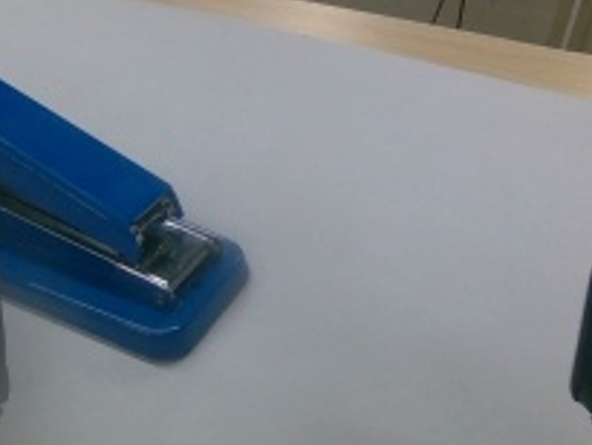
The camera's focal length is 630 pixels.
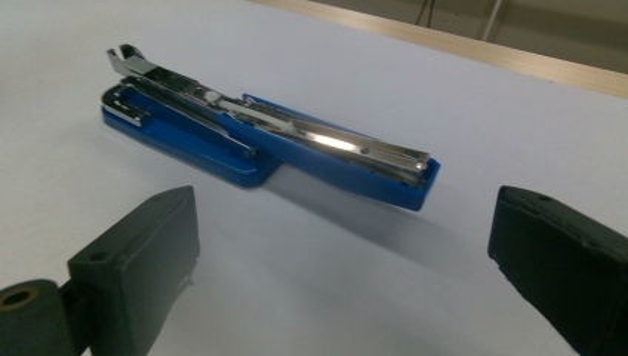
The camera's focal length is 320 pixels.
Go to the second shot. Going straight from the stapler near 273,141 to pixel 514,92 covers 8 inches.
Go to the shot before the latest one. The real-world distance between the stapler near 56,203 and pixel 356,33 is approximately 11 inches.
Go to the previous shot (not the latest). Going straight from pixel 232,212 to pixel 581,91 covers 9 inches.
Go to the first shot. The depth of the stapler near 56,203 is 7 inches.
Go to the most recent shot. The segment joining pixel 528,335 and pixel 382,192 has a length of 3 inches.
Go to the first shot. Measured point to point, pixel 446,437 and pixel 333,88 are 8 inches apart.
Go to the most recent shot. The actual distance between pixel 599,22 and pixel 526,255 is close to 56 inches.
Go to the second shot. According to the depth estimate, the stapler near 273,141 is 6 inches from the camera.
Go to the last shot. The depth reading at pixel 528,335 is 5 inches.
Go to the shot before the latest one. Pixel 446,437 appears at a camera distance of 7 inches.
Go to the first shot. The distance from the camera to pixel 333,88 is 12 inches.
